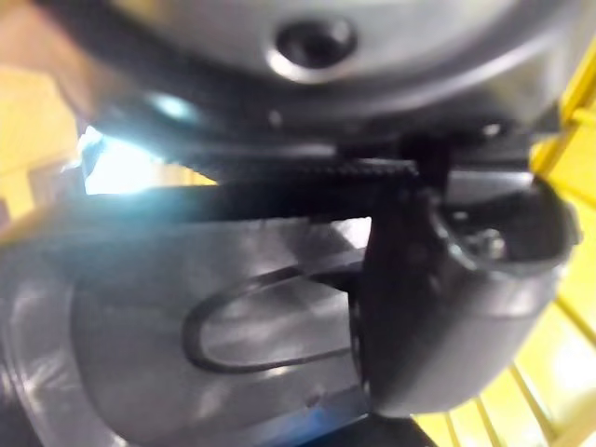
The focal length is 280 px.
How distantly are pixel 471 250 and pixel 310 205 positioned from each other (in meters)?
0.055

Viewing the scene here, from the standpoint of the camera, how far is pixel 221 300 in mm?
108

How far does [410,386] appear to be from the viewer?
0.069m

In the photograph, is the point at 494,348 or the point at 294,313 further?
the point at 294,313

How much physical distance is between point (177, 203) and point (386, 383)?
0.272ft

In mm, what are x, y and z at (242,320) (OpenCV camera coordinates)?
(-27, 33, 113)

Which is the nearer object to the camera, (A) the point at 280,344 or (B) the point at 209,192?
(B) the point at 209,192

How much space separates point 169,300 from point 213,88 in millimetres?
89

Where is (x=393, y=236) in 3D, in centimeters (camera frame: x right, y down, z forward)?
(1.9, -0.1, 6.4)

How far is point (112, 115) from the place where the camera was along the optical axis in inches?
2.01

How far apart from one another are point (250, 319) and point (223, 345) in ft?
0.069

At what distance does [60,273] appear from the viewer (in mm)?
95

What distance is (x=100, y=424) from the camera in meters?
0.116

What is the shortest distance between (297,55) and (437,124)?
0.085 ft

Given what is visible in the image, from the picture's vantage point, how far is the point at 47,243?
3.47 inches

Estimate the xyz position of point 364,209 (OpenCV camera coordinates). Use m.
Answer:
(0.018, -0.010, 0.093)

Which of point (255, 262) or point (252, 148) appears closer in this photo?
point (252, 148)

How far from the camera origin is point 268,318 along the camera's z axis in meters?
0.111

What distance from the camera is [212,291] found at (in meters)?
0.107

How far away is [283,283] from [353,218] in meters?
0.036

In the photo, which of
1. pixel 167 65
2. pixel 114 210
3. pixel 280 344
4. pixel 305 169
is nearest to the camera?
pixel 167 65

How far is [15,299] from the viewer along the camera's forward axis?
0.298 ft

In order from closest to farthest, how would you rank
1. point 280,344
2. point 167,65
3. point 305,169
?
point 167,65 < point 305,169 < point 280,344
